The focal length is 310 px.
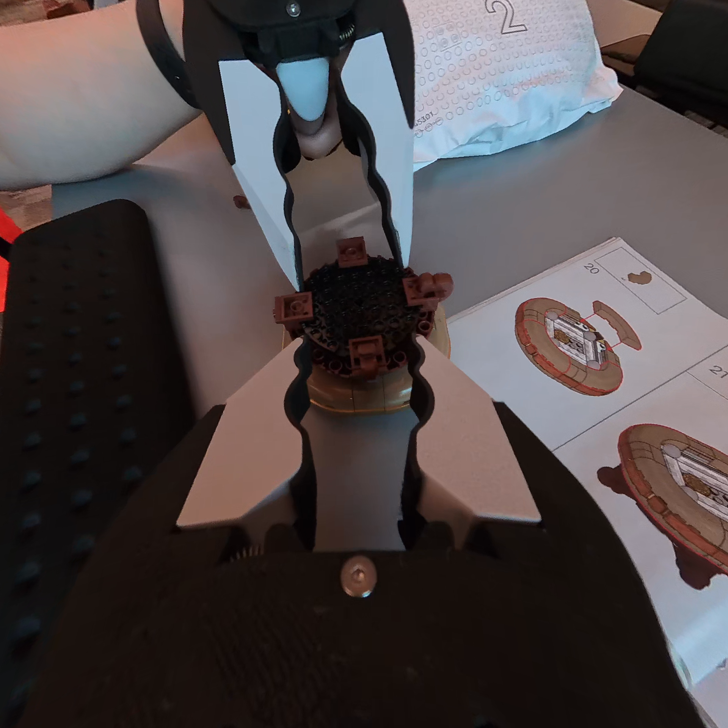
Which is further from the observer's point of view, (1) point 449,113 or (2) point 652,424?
(1) point 449,113

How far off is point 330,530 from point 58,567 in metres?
0.12

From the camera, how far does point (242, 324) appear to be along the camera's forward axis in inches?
8.38

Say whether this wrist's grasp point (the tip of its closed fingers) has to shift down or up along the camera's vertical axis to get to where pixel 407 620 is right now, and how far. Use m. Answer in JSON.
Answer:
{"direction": "down", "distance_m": 0.051}

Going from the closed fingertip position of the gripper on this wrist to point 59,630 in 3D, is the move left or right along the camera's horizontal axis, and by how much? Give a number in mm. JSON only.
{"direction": "left", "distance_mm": 46}

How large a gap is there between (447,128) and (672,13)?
0.27m

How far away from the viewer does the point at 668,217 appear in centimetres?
23.7

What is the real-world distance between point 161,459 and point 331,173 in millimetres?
271

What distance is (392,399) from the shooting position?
0.519ft

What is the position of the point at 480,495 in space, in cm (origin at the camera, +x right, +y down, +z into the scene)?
(2.5, 2.9, 6.7)

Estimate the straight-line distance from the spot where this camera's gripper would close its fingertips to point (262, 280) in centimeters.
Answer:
11.8

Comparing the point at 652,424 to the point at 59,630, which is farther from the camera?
the point at 652,424

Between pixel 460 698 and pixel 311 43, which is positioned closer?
pixel 460 698

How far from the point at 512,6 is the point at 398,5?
213 millimetres

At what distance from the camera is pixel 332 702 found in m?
0.04

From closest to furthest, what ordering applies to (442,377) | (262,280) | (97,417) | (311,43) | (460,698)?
1. (460,698)
2. (442,377)
3. (311,43)
4. (97,417)
5. (262,280)

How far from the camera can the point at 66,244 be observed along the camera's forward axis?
0.23 m

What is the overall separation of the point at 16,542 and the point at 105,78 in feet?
1.02

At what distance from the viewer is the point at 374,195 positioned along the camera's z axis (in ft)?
0.87

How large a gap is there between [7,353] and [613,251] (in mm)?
411

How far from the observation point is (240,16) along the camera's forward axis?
0.424 ft

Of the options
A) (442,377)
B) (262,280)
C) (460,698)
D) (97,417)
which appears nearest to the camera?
(460,698)

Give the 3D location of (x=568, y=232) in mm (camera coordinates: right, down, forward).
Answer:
(158, -101, 235)

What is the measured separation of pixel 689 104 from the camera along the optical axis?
1.001ft

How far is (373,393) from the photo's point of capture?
157mm

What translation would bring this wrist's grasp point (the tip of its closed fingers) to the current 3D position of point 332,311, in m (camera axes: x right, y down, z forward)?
(-0.015, -0.014, 0.003)

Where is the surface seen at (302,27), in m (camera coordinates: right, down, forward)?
(-0.027, -0.149, 0.135)
